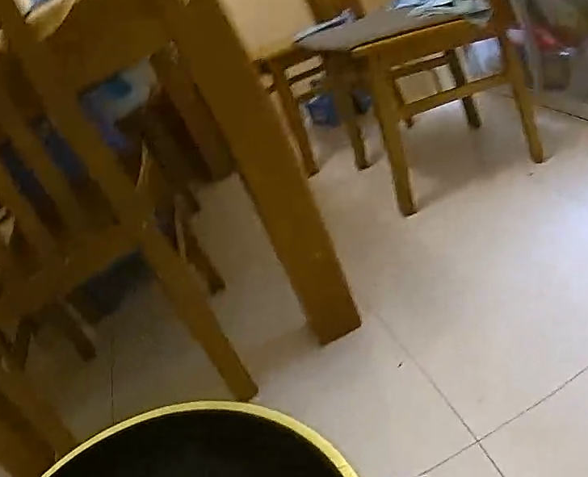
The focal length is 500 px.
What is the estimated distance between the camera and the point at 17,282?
66.2 centimetres

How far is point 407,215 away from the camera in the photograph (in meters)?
1.220

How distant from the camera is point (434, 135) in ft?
5.158

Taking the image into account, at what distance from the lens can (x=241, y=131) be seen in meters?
0.735

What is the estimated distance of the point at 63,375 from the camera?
3.866ft

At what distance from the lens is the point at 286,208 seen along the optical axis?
802 mm

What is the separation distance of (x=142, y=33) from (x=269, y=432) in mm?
594

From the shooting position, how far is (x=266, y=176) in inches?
30.38

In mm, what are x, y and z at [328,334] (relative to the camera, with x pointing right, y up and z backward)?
(66, -178, -926)

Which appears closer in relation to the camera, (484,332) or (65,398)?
(484,332)

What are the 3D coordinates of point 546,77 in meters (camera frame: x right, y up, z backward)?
(0.883, 0.589, -1.502)

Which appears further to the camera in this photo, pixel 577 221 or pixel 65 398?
pixel 65 398

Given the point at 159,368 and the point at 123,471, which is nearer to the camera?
the point at 123,471

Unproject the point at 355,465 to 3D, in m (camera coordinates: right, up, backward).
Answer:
(0.101, -0.326, -0.675)

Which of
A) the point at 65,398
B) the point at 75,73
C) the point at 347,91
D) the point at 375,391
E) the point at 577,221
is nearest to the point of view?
the point at 75,73

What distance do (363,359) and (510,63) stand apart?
32.34 inches

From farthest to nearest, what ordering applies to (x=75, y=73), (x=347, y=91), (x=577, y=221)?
(x=347, y=91) → (x=577, y=221) → (x=75, y=73)

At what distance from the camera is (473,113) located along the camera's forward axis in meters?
1.539

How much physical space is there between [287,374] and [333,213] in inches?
23.05

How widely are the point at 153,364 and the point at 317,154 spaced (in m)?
1.013

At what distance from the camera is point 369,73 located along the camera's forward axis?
1.046 metres

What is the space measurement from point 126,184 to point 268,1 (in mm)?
1735

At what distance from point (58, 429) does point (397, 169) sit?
3.083 ft
